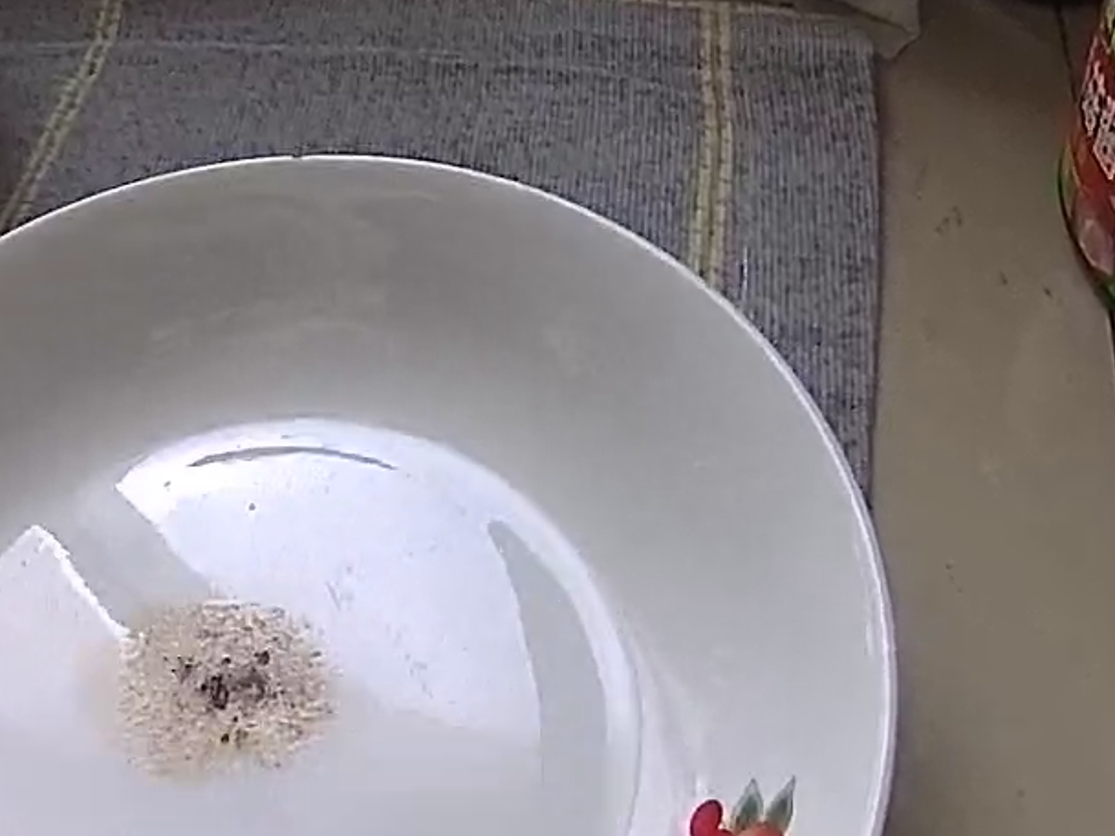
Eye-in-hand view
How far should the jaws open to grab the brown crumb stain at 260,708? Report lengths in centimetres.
3.4 centimetres
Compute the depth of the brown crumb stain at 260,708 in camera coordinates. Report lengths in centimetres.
20.5 centimetres
